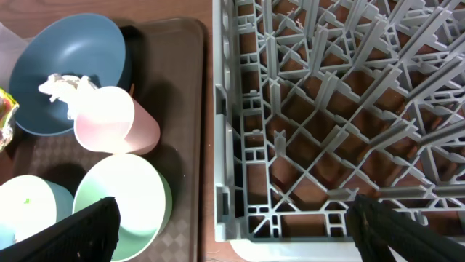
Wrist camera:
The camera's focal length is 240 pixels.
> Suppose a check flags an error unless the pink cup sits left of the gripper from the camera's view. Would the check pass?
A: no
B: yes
B
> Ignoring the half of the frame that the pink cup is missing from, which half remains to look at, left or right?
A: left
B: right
A
